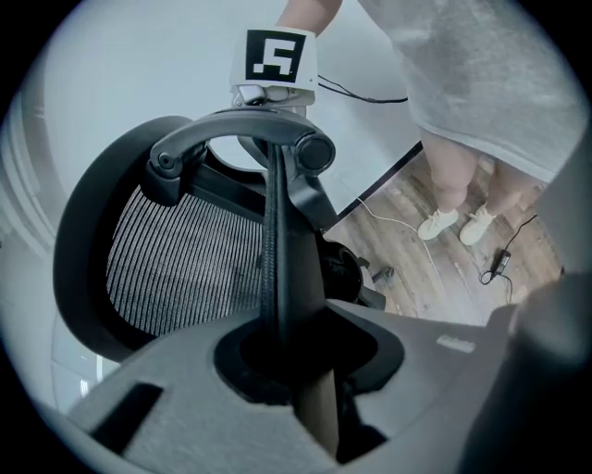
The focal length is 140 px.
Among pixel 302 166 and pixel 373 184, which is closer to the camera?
pixel 302 166

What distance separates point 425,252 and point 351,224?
2.029 feet

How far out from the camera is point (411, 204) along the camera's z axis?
0.767 metres

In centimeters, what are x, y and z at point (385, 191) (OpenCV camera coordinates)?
(67.4, -34.6, 94.5)

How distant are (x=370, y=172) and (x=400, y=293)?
0.839m

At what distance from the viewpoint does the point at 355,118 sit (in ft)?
1.998

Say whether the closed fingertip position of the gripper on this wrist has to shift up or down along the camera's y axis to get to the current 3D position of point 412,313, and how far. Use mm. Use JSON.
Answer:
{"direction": "down", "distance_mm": 405}

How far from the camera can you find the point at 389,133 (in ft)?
2.194

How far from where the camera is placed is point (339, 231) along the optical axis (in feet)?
4.166

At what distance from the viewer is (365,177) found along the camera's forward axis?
91.5cm

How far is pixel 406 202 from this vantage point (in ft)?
2.613

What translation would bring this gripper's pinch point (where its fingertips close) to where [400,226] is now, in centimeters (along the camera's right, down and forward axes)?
(68.0, -11.9, 70.5)

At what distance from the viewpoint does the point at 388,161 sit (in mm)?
822

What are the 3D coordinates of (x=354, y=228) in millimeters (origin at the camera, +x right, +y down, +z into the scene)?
(483, -67, 1130)

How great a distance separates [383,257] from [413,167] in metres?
0.692

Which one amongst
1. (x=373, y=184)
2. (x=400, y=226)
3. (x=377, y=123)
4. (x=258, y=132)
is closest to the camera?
(x=258, y=132)

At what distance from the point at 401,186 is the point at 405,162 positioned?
7.83 inches

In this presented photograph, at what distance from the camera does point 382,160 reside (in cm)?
81.7

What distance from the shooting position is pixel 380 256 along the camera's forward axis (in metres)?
0.894

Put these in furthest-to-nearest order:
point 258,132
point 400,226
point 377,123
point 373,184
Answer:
point 373,184, point 400,226, point 377,123, point 258,132

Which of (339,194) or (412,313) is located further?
(339,194)

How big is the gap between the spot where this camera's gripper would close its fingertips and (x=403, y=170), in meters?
1.184

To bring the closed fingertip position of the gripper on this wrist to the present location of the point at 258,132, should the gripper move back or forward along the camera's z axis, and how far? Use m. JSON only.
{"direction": "back", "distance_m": 0.027}

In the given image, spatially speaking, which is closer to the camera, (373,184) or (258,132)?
(258,132)

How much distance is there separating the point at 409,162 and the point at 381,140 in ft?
1.015

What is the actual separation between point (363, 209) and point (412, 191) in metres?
0.407

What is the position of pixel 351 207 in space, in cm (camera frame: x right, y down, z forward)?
(46.6, -24.7, 116.2)
